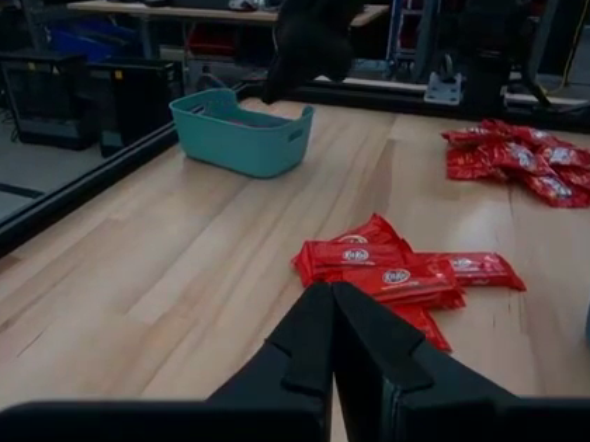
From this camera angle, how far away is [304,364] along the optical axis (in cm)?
6.6

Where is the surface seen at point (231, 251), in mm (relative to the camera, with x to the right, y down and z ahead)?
(-52, 25, 368)

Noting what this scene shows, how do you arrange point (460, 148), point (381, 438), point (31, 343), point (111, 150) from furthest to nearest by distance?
1. point (111, 150)
2. point (460, 148)
3. point (31, 343)
4. point (381, 438)

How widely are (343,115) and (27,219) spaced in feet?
1.472

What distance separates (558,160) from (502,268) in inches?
9.19

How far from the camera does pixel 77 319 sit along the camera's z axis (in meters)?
0.296

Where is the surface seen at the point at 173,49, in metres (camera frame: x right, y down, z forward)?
(-0.994, -1.399, 3.690)

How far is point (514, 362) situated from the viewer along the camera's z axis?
274mm

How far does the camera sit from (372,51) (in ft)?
11.952

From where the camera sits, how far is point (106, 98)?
8.003 ft

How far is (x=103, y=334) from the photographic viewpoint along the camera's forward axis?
0.285 m

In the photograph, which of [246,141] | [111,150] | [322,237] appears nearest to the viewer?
[322,237]

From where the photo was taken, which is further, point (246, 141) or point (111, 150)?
point (111, 150)

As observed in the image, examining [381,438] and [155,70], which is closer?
[381,438]

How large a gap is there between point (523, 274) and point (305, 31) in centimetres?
25.3

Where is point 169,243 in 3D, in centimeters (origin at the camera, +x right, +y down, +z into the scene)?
(-10.5, 1.9, 37.6)

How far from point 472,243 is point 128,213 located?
1.004 feet

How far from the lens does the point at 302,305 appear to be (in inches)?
3.57

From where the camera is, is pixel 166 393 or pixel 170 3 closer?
pixel 166 393

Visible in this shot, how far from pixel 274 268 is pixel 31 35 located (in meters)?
3.438

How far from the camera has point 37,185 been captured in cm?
223.5

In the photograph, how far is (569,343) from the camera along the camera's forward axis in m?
0.289

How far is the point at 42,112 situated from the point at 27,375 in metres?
2.819
